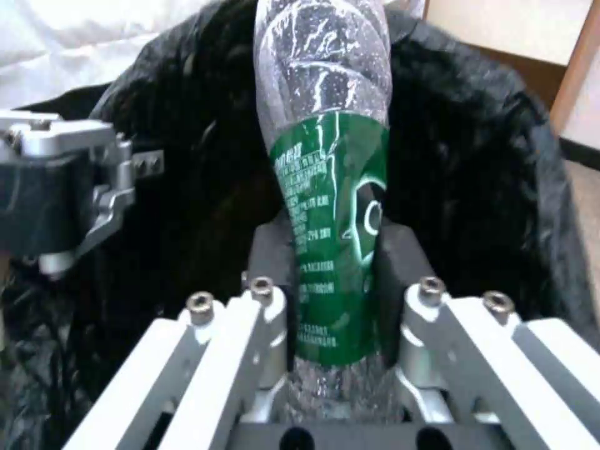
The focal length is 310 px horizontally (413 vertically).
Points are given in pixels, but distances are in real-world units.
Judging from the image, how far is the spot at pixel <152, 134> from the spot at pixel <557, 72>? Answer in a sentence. I'd say 0.949 m.
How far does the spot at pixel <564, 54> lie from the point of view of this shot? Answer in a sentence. It's roughly 0.720 m from the lens.
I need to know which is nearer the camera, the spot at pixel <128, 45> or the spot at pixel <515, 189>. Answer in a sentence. That's the spot at pixel <515, 189>.
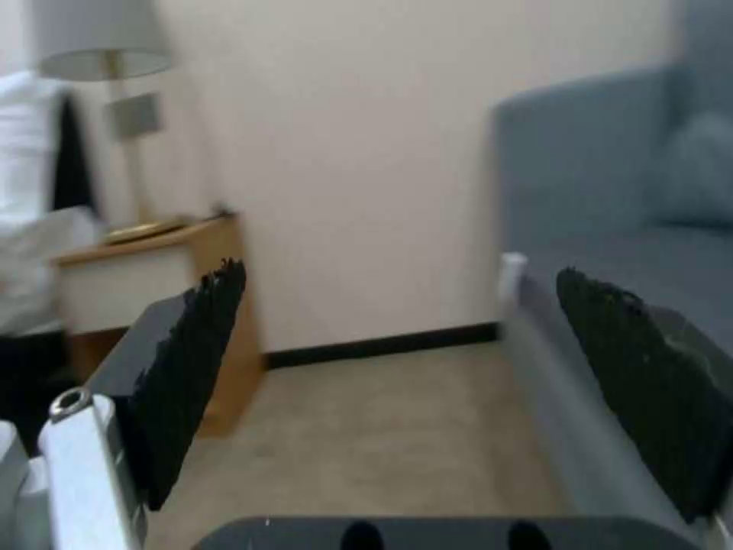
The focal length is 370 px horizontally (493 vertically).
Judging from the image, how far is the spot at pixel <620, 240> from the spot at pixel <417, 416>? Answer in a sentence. I'd say 0.588 m.
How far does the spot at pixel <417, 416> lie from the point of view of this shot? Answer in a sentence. It's roughly 1.001 m from the lens.
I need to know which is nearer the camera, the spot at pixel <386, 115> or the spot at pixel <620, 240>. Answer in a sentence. That's the spot at pixel <620, 240>.
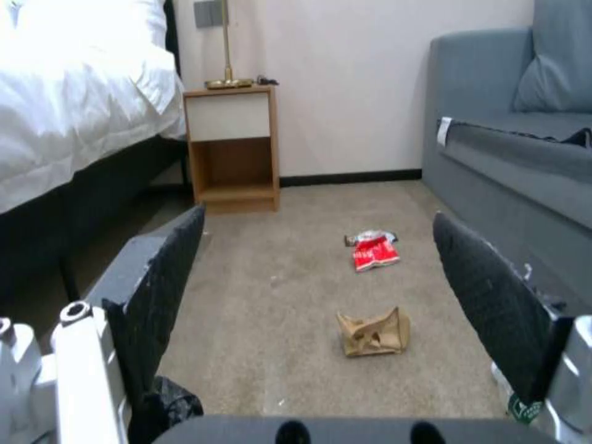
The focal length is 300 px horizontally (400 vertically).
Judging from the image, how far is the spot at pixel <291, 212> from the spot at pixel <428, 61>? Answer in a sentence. I'd say 0.968 m.
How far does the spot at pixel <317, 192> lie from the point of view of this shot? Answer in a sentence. It's roughly 1.687 m from the lens.
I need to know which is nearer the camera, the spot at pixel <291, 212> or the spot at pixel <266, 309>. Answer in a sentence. That's the spot at pixel <266, 309>.
